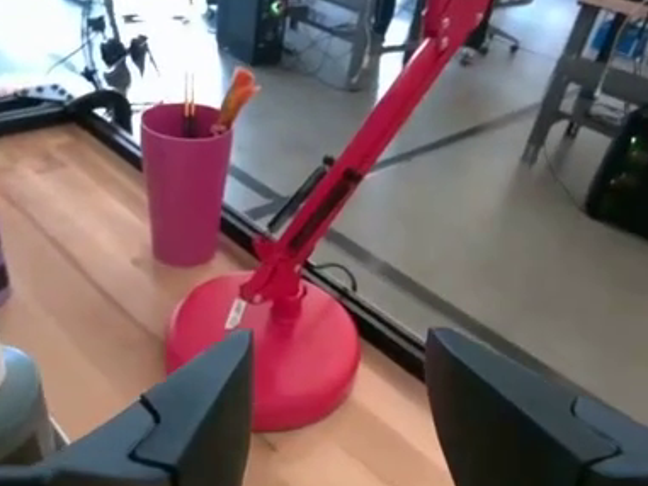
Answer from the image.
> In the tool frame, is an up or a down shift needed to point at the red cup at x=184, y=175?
down
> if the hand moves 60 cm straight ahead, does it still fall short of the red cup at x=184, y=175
nope
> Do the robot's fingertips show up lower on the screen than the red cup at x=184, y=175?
yep
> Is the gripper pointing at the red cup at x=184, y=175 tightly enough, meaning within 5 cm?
nope
